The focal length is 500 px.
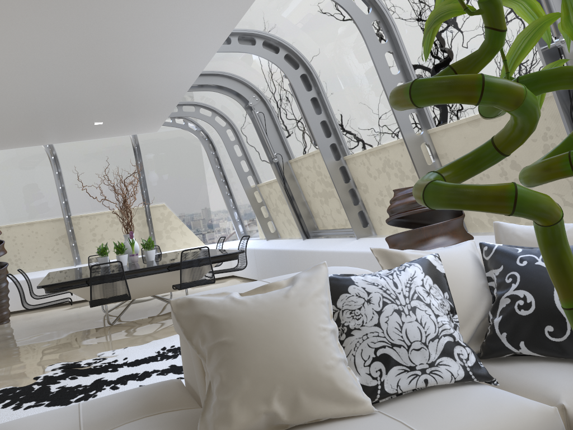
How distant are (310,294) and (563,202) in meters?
2.78

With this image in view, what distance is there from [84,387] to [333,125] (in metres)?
3.84

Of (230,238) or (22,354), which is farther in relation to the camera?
(230,238)

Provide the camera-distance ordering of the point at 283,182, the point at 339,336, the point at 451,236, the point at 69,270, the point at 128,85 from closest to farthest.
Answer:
the point at 339,336, the point at 451,236, the point at 128,85, the point at 283,182, the point at 69,270

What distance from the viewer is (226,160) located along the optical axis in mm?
9855

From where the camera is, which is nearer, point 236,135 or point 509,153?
point 509,153

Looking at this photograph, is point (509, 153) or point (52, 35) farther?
point (52, 35)

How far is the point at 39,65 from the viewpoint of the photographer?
4744 mm

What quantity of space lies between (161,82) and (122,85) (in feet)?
1.46

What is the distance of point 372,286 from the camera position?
1.87 metres

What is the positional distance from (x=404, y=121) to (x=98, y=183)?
23.8ft

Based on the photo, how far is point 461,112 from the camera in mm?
4223

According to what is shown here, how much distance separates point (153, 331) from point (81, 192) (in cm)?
507

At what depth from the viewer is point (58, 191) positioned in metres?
9.52

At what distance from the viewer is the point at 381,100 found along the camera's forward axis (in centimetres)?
505

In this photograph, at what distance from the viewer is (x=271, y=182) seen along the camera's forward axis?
8.17 metres

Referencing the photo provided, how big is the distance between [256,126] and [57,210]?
5.05 metres

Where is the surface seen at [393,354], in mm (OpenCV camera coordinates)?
(371, 483, 1718)

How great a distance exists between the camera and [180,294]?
8884 mm

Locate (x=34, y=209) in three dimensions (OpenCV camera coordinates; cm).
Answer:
(-498, -11, 981)

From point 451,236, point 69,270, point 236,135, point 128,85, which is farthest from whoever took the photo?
point 236,135

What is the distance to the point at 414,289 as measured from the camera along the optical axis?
1.86 meters

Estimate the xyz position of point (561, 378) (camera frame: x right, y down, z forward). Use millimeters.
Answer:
(929, 553, 1677)
